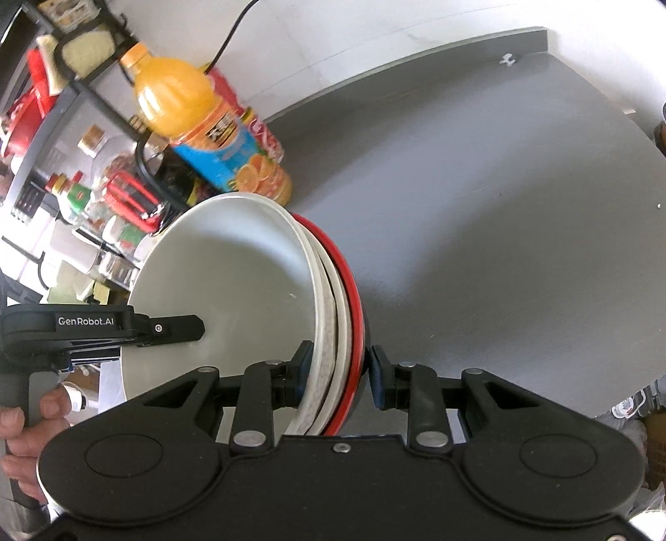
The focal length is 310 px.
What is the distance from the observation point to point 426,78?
412 millimetres

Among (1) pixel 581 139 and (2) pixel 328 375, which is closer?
(2) pixel 328 375

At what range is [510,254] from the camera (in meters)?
0.259

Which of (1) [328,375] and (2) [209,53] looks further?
(2) [209,53]

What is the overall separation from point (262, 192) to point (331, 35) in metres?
0.259

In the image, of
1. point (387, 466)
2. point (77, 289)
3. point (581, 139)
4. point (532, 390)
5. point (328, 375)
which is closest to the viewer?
point (387, 466)

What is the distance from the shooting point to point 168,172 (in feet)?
1.079

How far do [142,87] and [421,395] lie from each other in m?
0.350

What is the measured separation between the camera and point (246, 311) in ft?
0.662

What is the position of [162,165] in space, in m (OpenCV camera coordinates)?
(-0.224, -0.137, 0.326)

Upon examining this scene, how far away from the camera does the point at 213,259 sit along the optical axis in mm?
188

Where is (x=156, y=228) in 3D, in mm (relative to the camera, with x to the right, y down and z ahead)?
(-234, -58, 340)

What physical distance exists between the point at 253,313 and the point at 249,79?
15.21 inches

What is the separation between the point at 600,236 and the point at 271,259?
299mm

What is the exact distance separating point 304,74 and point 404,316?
38.5 cm

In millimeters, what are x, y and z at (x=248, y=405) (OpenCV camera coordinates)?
(-23, 32, 69)

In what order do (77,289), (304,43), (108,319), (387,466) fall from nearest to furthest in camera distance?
(387,466), (108,319), (304,43), (77,289)

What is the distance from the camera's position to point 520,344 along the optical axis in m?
0.224

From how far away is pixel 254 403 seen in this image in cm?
6.9

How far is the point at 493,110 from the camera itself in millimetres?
339

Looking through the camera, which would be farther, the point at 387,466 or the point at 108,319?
the point at 108,319

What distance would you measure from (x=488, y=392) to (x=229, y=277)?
17.1 cm

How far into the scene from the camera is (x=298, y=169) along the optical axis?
0.438 metres
